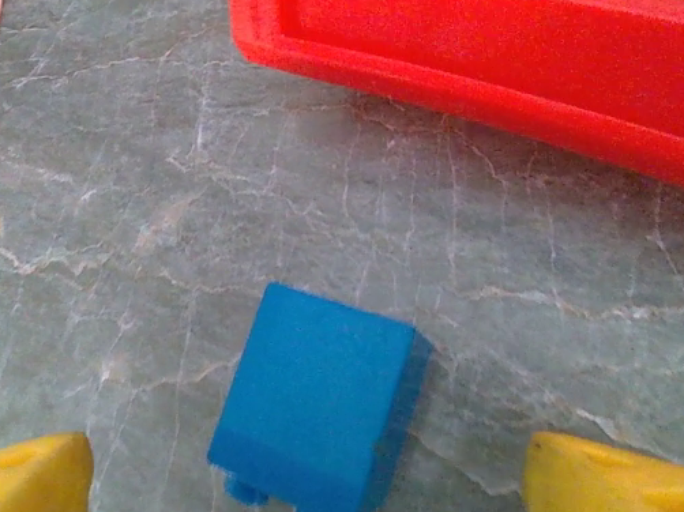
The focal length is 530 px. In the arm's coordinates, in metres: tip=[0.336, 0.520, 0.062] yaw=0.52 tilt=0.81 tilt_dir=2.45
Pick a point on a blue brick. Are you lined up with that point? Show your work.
Blue brick: at (322, 420)
Going straight down, the gripper lands at: (316, 457)
Gap right in the image ≈ 0.001 m
Gap up in the image ≈ 0.006 m
Image right, in the arm's axes = (cos(yaw), sin(yaw)) = (cos(0.52), sin(0.52)) = (0.868, 0.497)
Image up, in the arm's axes = (-sin(yaw), cos(yaw)) = (-0.497, 0.868)
Move = gap right × image right + gap up × image up = 0.001 × (0.868, 0.497) + 0.006 × (-0.497, 0.868) = (-0.002, 0.006) m
New position = tip + move = (0.336, 0.520) + (-0.002, 0.006) = (0.334, 0.526) m
Length of the move = √((-0.002)² + 0.006²) = 0.006 m
Lined up (within 0.02 m)? 0.006 < 0.02, so yes
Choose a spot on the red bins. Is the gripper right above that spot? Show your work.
Red bins: at (478, 32)
Going straight down, the gripper lands at: (316, 457)
Gap right in the image ≈ 0.037 m
Gap up in the image ≈ 0.076 m
Image right, in the arm's axes = (cos(yaw), sin(yaw)) = (cos(0.52), sin(0.52)) = (0.868, 0.497)
Image up, in the arm's axes = (-sin(yaw), cos(yaw)) = (-0.497, 0.868)
Move = gap right × image right + gap up × image up = 0.037 × (0.868, 0.497) + 0.076 × (-0.497, 0.868) = (-0.006, 0.084) m
New position = tip + move = (0.336, 0.520) + (-0.006, 0.084) = (0.330, 0.604) m
Length of the move = √((-0.006)² + 0.084²) = 0.084 m
Lined up (within 0.02 m)? 0.084 ≥ 0.02, so no
